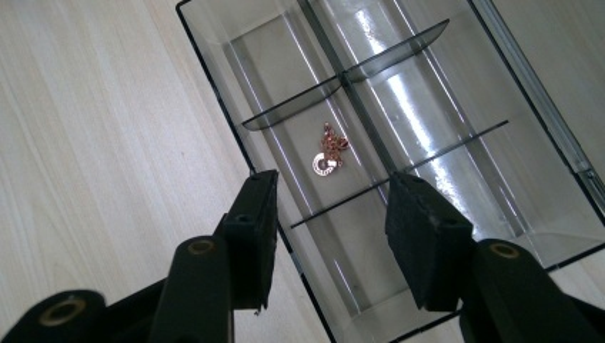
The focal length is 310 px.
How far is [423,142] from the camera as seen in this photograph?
6.99 inches

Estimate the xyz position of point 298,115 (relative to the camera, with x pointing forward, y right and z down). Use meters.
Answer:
(0.185, -0.001, -0.034)

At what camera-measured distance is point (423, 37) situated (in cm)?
16.4

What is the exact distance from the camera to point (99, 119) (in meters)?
0.197

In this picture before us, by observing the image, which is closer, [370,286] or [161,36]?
[370,286]

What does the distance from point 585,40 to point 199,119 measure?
0.749 ft

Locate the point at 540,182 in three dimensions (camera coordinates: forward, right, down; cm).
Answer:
(17.0, 13.2, 0.5)

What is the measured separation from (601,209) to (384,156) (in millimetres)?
96

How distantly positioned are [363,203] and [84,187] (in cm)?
17.3

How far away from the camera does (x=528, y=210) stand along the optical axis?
0.558ft

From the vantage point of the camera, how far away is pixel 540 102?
0.431 feet

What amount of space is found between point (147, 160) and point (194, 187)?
0.035 metres

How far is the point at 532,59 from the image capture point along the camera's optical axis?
176mm

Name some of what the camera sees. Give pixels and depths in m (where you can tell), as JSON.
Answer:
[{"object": "organiser box", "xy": [457, 113], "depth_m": 0.177}, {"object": "ring pendant", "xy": [327, 153]}]

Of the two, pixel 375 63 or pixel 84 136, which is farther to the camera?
pixel 84 136

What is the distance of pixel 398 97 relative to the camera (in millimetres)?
180

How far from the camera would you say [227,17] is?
19.4 centimetres
